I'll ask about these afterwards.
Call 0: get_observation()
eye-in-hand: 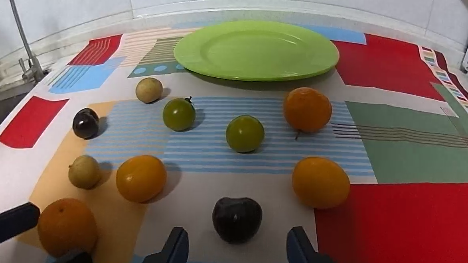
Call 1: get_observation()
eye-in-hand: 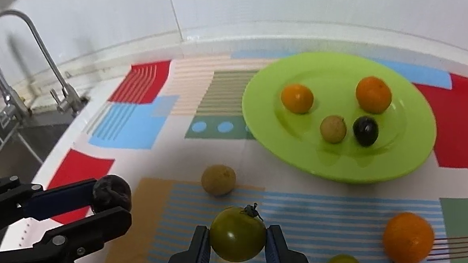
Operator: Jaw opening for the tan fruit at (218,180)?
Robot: 3cm
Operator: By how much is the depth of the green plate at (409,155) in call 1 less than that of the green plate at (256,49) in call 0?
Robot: 13cm
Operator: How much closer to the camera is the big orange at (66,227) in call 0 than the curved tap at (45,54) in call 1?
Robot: 18cm
